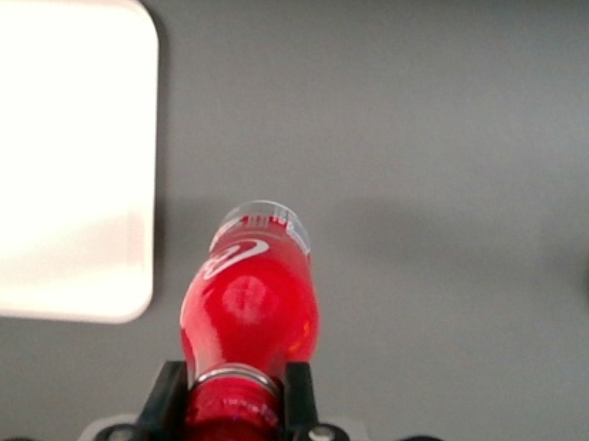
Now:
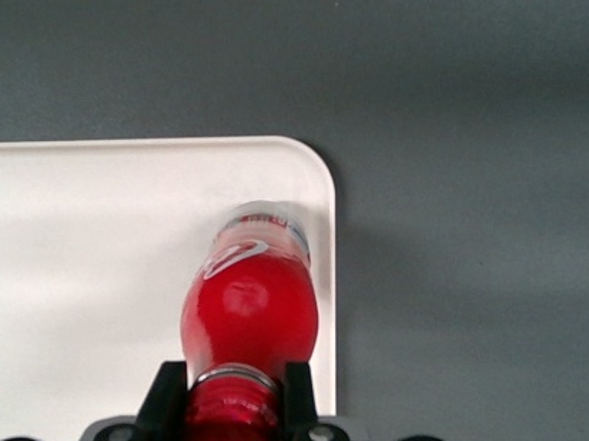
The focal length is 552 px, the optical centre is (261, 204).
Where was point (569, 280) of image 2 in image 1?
[324, 122]
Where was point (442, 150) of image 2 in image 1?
[240, 17]
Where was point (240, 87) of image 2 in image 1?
out of view
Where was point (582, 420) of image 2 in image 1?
[327, 224]
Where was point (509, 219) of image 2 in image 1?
[285, 73]
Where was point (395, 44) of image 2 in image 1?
out of view
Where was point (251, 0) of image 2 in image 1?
out of view
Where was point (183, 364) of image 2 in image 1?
on the gripper
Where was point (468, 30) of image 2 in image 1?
out of view
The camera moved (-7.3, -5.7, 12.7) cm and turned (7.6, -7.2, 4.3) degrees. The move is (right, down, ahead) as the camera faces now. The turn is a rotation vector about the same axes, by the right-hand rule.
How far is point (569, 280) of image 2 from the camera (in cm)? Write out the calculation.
Same point in image 1: (324, 122)
Lens distortion: small
With the camera's turn undone = (324, 122) rotated by (-7.6, 7.2, -4.3) degrees = (391, 188)
Parallax in x = 391 − 569 = -178 px
Pixels from centre = 391 − 261 = 130 px
Depth = (focal length × move right − pixels from centre × move ahead) ÷ parallax = (552 × (-7.3) − 130 × 12.7) ÷ (-178) = (-4029.6 − 1651) ÷ (-178) = -5680.6 ÷ (-178) = 31.9 cm
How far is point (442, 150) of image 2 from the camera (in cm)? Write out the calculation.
Same point in image 1: (240, 17)
Lens distortion: small
With the camera's turn undone = (240, 17) rotated by (-7.6, 7.2, -4.3) degrees = (298, 95)
Parallax in x = 298 − 442 = -144 px
Pixels from centre = 298 − 261 = 37 px
Depth = (focal length × move right − pixels from centre × move ahead) ÷ parallax = (552 × (-7.3) − 37 × 12.7) ÷ (-144) = (-4029.6 − 469.9) ÷ (-144) = -4499.5 ÷ (-144) = 31.2 cm
